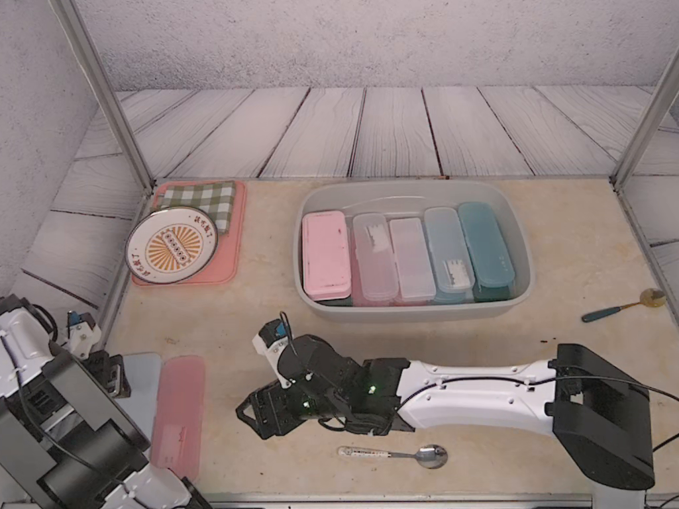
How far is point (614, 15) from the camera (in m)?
0.96
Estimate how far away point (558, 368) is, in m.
0.48
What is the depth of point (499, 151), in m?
1.22
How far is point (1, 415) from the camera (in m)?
0.43
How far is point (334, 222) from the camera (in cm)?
103.9
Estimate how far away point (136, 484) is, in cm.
51.1
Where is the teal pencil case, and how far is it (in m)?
(491, 273), 1.011 m
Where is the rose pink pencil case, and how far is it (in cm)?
(178, 427), 83.6 cm
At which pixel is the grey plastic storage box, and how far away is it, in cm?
(398, 200), 114.0 cm
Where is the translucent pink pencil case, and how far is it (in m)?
(417, 282), 0.993 m
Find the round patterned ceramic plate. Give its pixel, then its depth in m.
(168, 244), 1.088 m
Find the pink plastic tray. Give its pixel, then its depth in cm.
(225, 267), 106.5 cm
